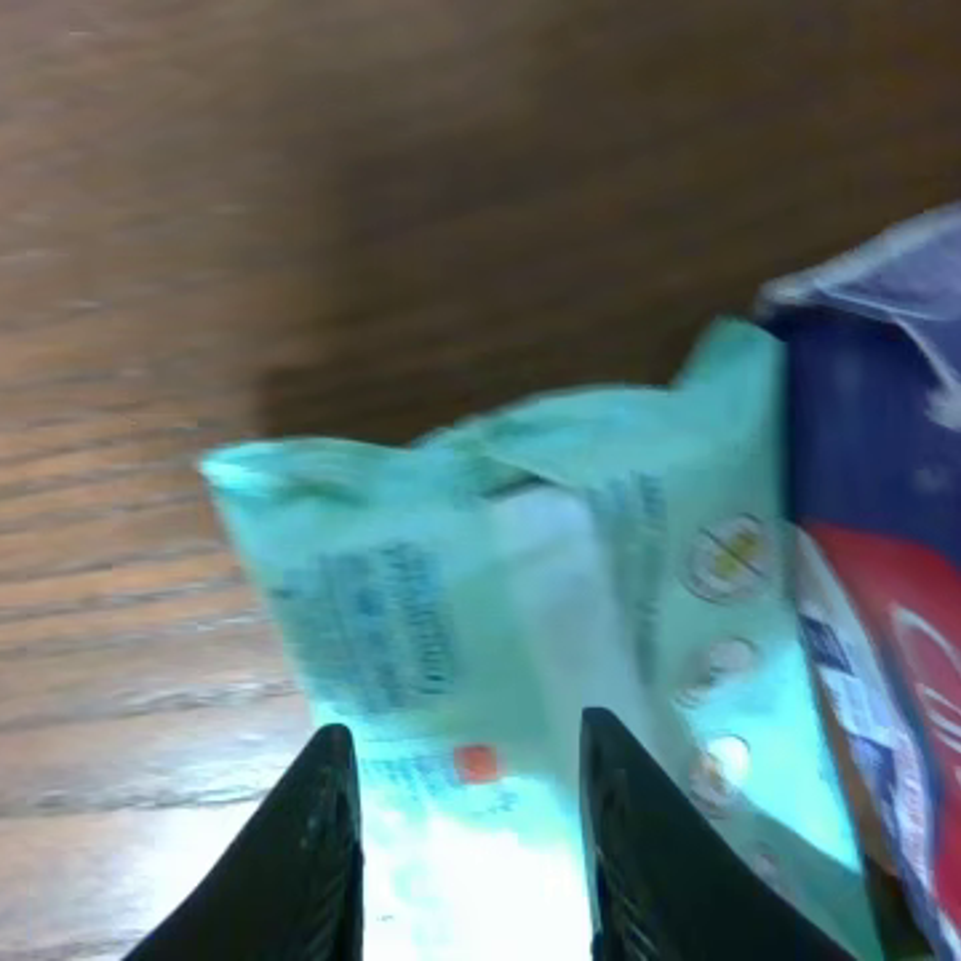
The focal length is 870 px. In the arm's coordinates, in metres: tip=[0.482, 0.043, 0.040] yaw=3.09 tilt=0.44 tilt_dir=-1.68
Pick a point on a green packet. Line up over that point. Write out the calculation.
Green packet: at (521, 569)
Going straight down, the gripper lands at: (441, 741)
Offset right in the image ≈ 0.010 m
Offset up in the image ≈ 0.024 m
Image right, in the arm's axes = (cos(yaw), sin(yaw)) = (cos(3.09), sin(3.09)) = (-0.999, 0.052)
Image up, in the arm's axes = (-sin(yaw), cos(yaw)) = (-0.052, -0.999)
Move = offset right × image right + offset up × image up = 0.010 × (-0.999, 0.052) + 0.024 × (-0.052, -0.999) = (-0.011, -0.023) m
Target = tip + move = (0.482, 0.043) + (-0.011, -0.023) = (0.471, 0.020) m
Distance to move = √((-0.011)² + (-0.023)²) = 0.025 m
Lined up before the move (within 0.02 m)? 0.025 ≥ 0.02, so no
